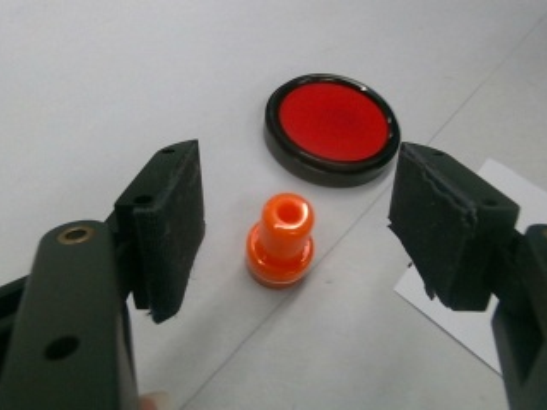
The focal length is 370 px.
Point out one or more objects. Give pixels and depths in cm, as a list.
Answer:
- small orange stamp (281,238): 12.2 cm

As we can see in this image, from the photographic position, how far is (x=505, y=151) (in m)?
0.204

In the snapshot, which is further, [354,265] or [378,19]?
[378,19]

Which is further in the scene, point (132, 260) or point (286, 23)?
point (286, 23)

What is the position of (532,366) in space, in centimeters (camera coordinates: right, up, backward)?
(4.6, -2.8, -6.5)

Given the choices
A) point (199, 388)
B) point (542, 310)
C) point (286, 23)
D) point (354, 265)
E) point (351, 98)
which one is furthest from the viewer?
point (286, 23)

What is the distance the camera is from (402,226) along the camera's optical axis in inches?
4.20

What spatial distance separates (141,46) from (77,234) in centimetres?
17.3

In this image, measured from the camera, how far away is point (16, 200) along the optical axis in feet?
0.495

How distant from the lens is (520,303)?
0.233 feet

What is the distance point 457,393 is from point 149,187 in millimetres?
127

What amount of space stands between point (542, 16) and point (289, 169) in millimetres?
279

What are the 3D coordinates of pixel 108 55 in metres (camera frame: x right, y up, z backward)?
(-0.092, 0.084, -0.207)

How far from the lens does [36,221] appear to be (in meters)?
0.147

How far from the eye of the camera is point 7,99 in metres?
0.180

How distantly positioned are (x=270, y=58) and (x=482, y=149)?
0.132m

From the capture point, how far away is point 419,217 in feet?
0.320

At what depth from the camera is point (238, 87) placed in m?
0.206
